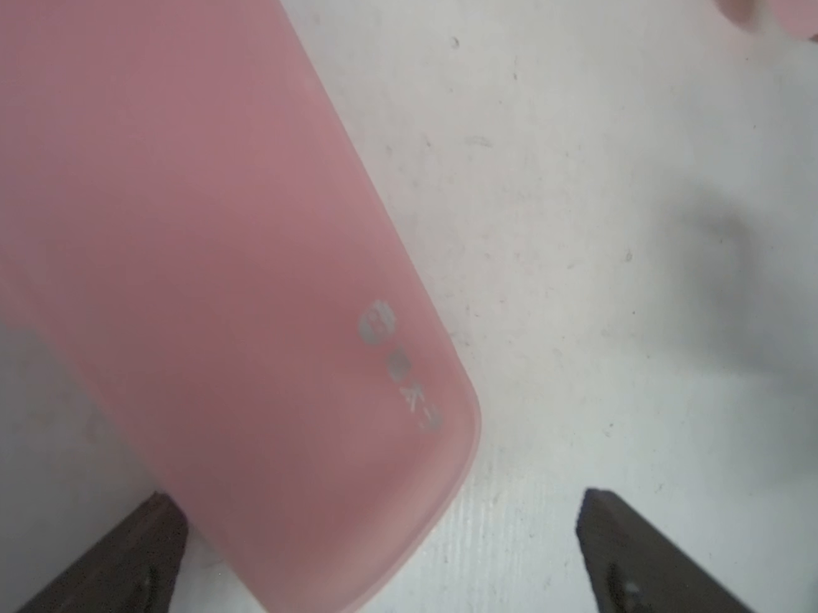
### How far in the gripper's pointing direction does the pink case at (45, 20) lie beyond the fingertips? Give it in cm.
About 3.7 cm.

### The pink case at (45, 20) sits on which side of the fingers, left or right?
Left.

